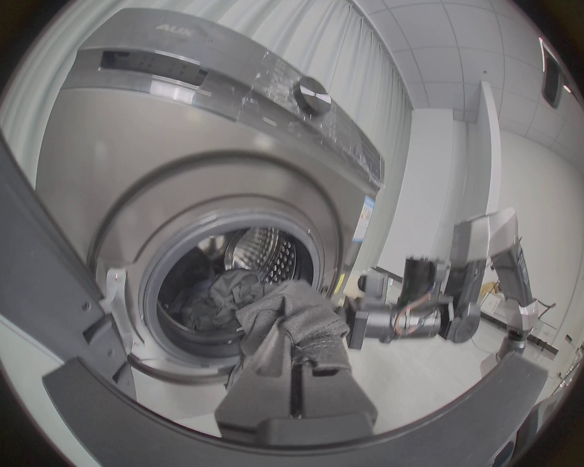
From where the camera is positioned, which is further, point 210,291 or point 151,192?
point 210,291

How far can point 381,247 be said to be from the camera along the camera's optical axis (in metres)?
2.194

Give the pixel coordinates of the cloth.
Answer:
(293, 316)

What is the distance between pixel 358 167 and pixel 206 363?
479mm

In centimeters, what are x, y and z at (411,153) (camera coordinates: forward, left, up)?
(194.7, -188.8, 124.6)

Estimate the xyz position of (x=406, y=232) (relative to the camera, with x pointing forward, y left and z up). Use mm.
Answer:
(2019, -1698, 4)

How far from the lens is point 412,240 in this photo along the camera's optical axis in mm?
1958

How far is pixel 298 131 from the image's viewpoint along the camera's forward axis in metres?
0.188

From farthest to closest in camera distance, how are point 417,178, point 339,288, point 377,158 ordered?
point 417,178
point 339,288
point 377,158

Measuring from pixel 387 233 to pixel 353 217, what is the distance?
228.6 centimetres

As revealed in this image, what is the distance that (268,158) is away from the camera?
18.3cm

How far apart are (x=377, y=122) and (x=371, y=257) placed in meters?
1.678

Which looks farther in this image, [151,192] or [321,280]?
[321,280]

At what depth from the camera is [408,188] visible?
200.9 cm

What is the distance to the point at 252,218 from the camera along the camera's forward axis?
7.71 inches

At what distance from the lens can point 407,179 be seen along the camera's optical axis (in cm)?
201.9

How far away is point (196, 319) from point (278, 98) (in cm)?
41.4

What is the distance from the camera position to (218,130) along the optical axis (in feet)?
0.443
